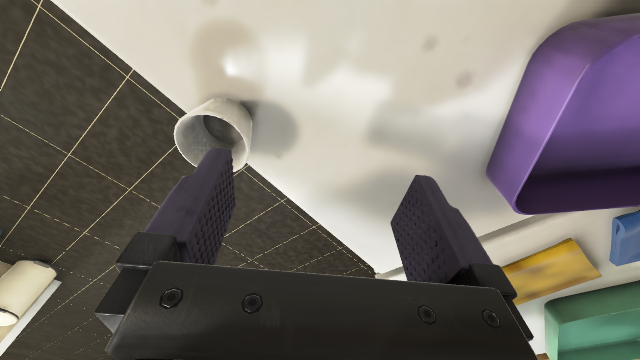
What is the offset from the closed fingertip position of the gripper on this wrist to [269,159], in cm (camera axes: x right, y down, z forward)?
(-5.1, -2.6, 11.5)

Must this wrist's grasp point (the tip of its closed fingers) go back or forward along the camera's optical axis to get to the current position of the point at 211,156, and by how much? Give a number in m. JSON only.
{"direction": "back", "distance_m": 0.025}

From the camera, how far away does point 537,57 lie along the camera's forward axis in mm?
179

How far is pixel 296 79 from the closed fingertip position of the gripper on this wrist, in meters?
0.111

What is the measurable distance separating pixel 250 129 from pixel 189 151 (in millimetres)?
51

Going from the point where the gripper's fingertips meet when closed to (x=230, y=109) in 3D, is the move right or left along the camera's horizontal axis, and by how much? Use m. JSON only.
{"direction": "left", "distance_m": 0.069}

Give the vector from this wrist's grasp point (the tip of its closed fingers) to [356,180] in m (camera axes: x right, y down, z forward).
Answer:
(0.039, -0.005, 0.134)

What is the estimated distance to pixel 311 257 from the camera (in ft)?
6.027

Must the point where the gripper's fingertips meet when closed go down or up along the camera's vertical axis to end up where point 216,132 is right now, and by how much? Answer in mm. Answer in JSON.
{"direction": "up", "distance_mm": 48}

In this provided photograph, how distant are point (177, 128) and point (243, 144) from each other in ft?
0.173

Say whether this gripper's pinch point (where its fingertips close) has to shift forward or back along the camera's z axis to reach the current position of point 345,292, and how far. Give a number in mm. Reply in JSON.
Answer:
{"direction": "back", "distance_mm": 68}

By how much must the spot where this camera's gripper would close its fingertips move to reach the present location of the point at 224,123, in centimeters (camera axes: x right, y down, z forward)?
(-8.4, -5.5, 8.5)

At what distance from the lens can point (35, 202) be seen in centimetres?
144.5

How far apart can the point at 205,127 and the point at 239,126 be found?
0.057 metres

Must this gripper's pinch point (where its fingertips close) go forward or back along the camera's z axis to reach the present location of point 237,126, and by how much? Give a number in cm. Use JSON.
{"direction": "forward", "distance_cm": 4.8}

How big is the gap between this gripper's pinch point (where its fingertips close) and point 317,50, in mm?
116

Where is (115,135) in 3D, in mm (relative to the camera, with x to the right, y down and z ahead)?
(-973, -212, 1174)

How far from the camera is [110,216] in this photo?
5.015ft

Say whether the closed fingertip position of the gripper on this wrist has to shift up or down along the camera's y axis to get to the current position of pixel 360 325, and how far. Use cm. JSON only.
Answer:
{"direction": "down", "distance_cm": 2.8}

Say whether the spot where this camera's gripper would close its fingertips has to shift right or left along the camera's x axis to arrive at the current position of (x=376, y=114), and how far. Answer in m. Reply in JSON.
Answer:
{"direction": "right", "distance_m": 0.049}
